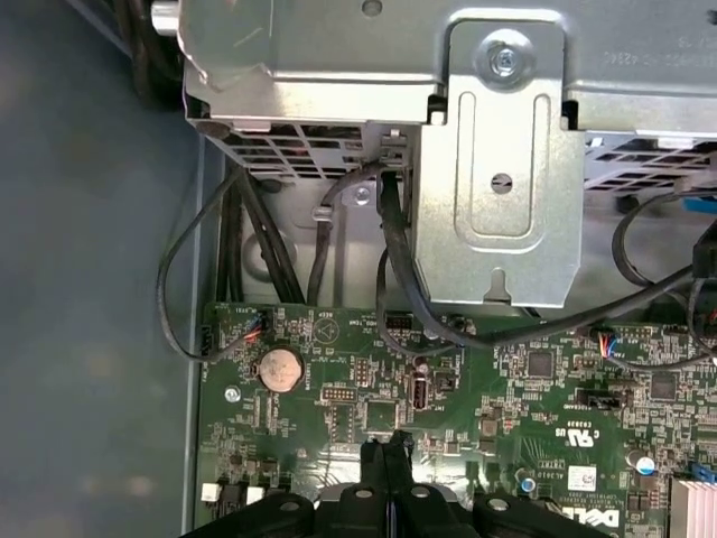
Prompt: Is point <30, 454> in front of point <674, 358>, as seen from the camera? (Y/N)
Response: Y

Prompt: Okay, point <325, 201> versus point <85, 31>: which one's closer to the camera?
Response: point <85, 31>

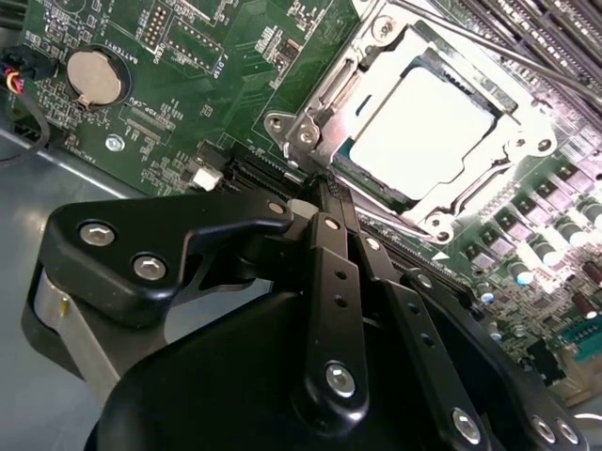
Prompt: Is point <406, 244> in front of point <341, 156>, as seen from the camera? (Y/N)
Response: N

Prompt: Okay, point <386, 43> versus point <432, 222>: which one's closer to the camera?
Response: point <386, 43>

